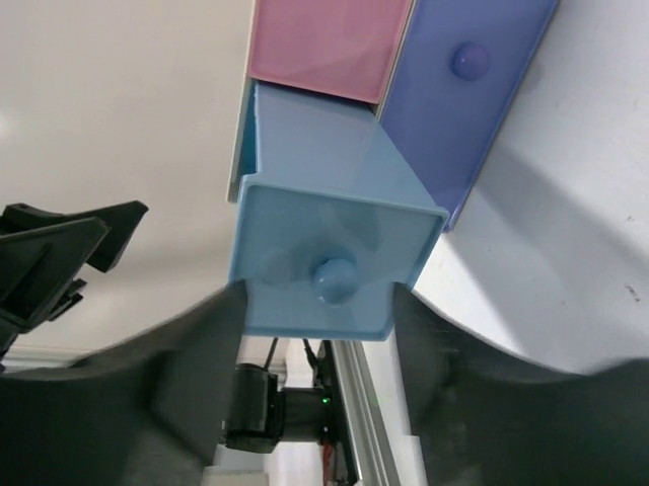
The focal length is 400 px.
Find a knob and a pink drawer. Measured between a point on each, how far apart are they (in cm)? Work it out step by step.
Knob: pixel (335, 278), depth ≈ 15.0 cm
Pink drawer: pixel (325, 45), depth ≈ 20.9 cm
Difference across the image ≈ 11.8 cm
Depth difference = 20.9 − 15.0 = 5.9 cm
Total distance = √(difference across the image² + depth difference²) = √(11.8² + 5.9²) = 13.2 cm
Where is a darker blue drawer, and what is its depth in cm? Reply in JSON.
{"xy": [472, 91], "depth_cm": 23.3}
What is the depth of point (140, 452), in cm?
6.9
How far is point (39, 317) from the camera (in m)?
0.269
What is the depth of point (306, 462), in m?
0.586
